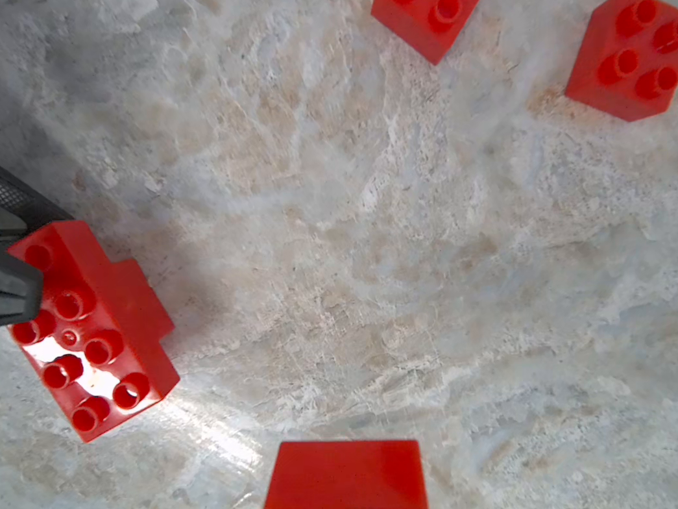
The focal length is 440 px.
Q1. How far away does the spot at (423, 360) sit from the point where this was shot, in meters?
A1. 0.190m

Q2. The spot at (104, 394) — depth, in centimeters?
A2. 14.8cm

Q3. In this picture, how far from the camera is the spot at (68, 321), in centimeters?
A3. 14.1cm

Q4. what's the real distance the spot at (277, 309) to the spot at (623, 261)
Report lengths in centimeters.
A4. 15.4cm

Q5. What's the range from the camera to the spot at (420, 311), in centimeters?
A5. 18.8cm

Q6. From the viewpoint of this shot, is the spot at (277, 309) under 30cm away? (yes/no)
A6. Yes

